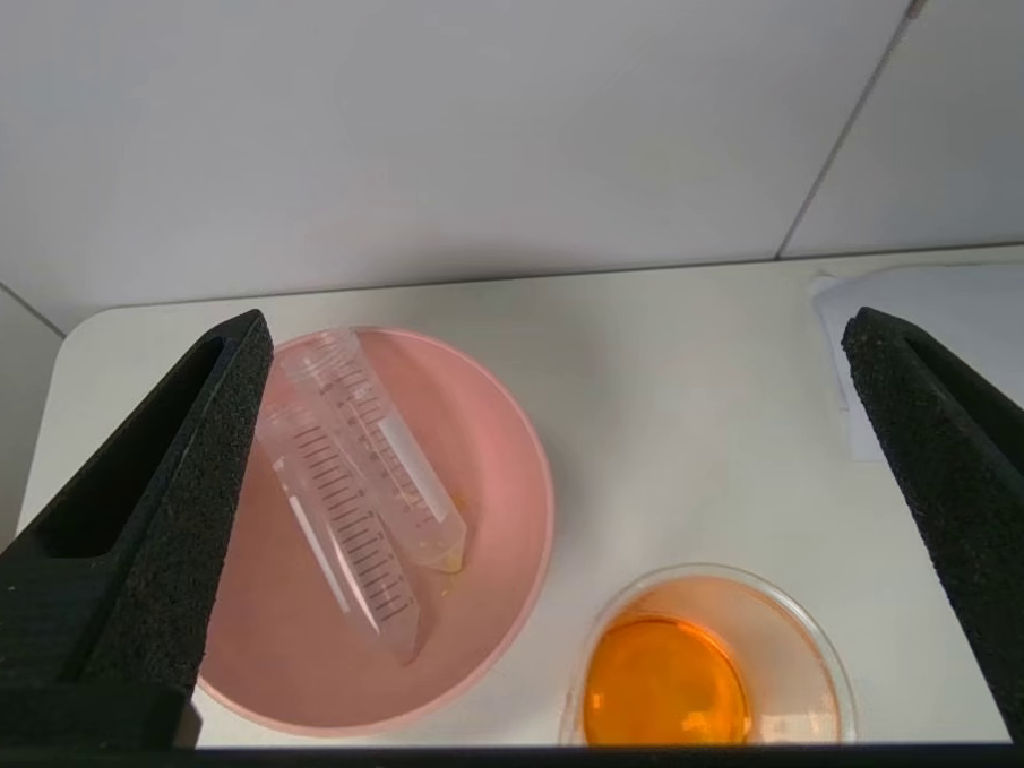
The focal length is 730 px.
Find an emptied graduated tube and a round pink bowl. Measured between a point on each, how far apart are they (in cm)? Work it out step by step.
Emptied graduated tube: at (337, 385), depth ≈ 31.3 cm
Round pink bowl: at (308, 679), depth ≈ 27.6 cm
Gap across the image ≈ 11.0 cm
Depth gap = 31.3 − 27.6 = 3.7 cm
Total distance = √(gap across the image² + depth gap²) = √(11.0² + 3.7²) = 11.6 cm
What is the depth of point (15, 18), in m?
0.23
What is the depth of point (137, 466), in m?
0.09
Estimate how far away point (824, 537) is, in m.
0.33
